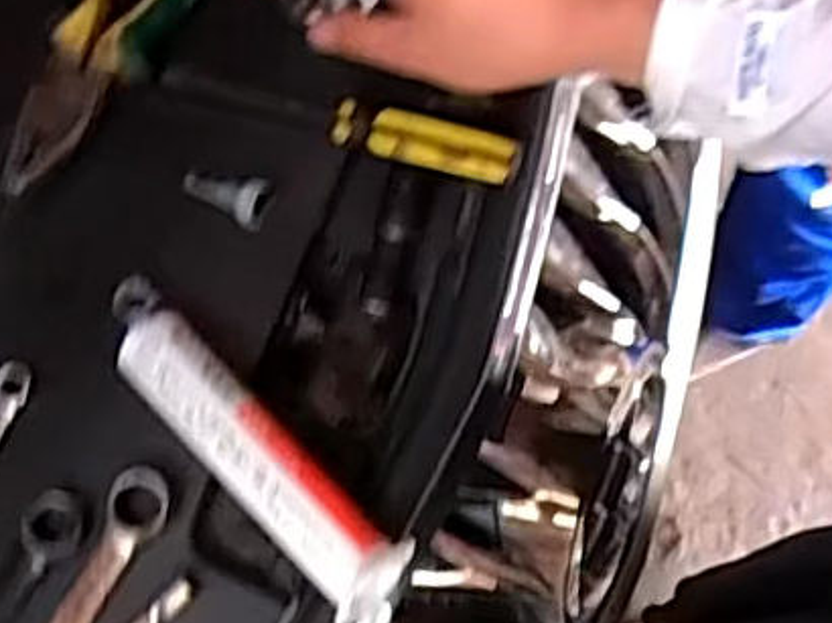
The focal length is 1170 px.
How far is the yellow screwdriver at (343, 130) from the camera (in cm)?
51.7
